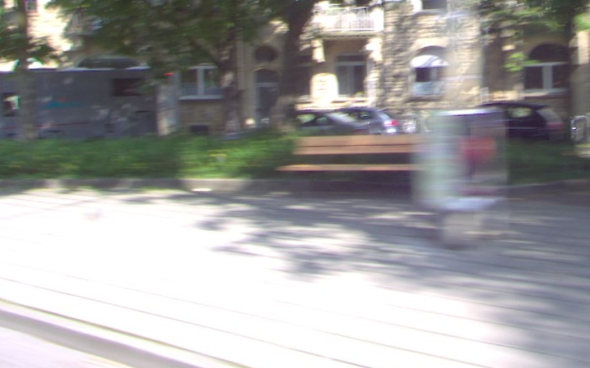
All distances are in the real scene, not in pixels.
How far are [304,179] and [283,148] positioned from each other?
46.9 inches

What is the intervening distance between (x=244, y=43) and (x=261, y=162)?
1710cm

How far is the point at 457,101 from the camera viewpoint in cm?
587

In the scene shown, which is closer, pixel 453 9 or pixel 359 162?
pixel 453 9

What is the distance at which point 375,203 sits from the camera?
8924 mm

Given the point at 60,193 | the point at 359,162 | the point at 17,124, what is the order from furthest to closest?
the point at 17,124 → the point at 60,193 → the point at 359,162

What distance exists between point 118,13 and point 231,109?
12.7 meters

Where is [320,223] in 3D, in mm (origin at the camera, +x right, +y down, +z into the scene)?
(319, 434, 7856)

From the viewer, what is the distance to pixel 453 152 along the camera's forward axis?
5727mm

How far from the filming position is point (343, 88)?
29921 millimetres

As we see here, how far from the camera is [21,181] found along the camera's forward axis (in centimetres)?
1238

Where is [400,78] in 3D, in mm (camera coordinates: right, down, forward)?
(4509, -4344, 28138)

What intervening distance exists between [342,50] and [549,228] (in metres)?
23.1

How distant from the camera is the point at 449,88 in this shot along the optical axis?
5908mm

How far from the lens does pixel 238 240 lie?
7.26m

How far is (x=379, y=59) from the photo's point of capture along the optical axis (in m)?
28.5

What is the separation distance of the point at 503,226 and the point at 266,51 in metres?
24.1

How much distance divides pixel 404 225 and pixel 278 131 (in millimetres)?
6024

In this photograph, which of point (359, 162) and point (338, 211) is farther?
point (359, 162)

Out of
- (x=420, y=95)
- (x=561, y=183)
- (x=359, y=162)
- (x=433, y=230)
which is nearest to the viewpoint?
(x=433, y=230)

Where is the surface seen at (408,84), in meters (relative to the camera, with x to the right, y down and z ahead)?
(4.85, -4.07, 28.07)

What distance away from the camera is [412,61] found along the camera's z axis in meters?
27.9
